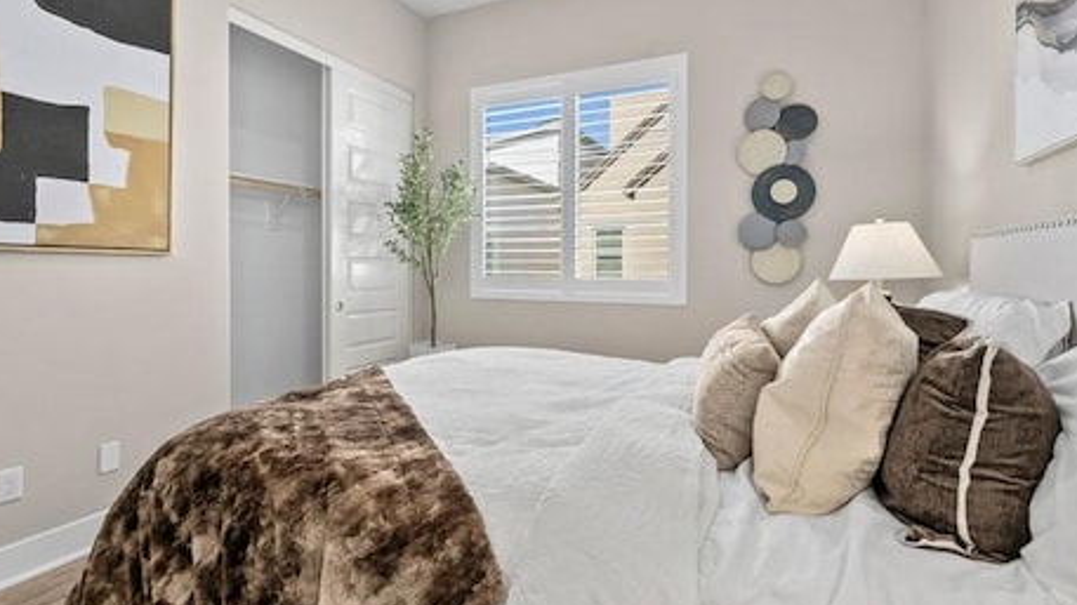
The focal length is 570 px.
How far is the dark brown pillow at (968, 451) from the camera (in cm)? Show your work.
Opposite edges: (998, 345), (941, 551)
Real size ≈ 34.1 cm
Apparent size = √((998 - 941)² + (551 - 345)²) = 214 px
Distance = focal length × real size / apparent size = 570 × 34.1 / 214 = 90.8 cm
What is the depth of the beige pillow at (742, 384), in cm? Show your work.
Opposite edges: (756, 317), (709, 455)
Real size ≈ 31.7 cm
Apparent size = √((756 - 709)² + (455 - 317)²) = 146 px
Distance = focal length × real size / apparent size = 570 × 31.7 / 146 = 123.8 cm
